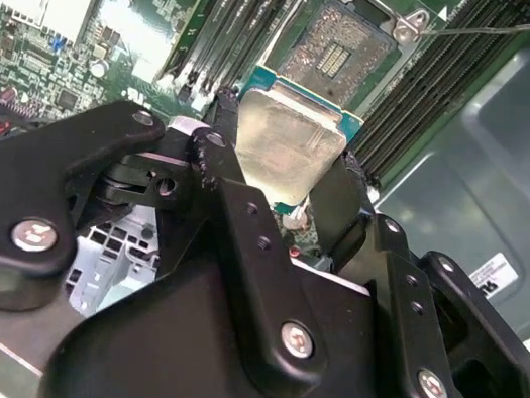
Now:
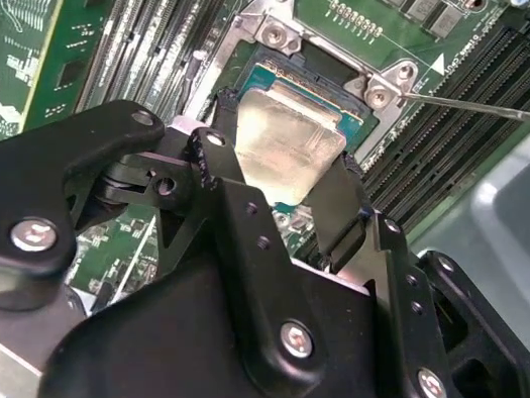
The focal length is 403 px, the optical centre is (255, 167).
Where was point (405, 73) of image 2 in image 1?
[420, 19]
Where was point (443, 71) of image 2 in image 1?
[446, 18]
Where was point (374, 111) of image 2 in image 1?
[398, 45]
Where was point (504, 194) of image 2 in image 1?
[486, 110]
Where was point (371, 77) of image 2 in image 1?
[398, 20]
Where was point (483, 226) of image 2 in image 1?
[469, 130]
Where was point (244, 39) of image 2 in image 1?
out of view
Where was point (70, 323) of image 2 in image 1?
on the gripper
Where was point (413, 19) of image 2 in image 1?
out of view
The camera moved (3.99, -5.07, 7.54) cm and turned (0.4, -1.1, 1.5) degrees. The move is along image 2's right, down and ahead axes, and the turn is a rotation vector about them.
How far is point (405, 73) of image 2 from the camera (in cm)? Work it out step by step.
In image 1: (420, 19)
Lens distortion: small
Without the rotation = (420, 19) rotated by (-0.4, 1.1, -1.5) degrees = (425, 17)
Parallax in y = 17 - 73 = -56 px
Pixels from centre = 17 - 167 = -150 px
Depth = (focal length * move down - pixels from centre * move ahead) / parallax = (403 * (-5.07) - (-150) * 7.54) / (-56) = (-2043.21 - (-1131)) / (-56) = -912.21 / (-56) = 16.3 cm
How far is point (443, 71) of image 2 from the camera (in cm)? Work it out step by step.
In image 1: (446, 18)
Lens distortion: small
Without the rotation = (446, 18) rotated by (-0.4, 1.1, -1.5) degrees = (451, 15)
Parallax in y = 15 - 71 = -56 px
Pixels from centre = 15 - 167 = -152 px
Depth = (focal length * move down - pixels from centre * move ahead) / parallax = (403 * (-5.07) - (-152) * 7.54) / (-56) = (-2043.21 - (-1146.08)) / (-56) = -897.13 / (-56) = 16.0 cm
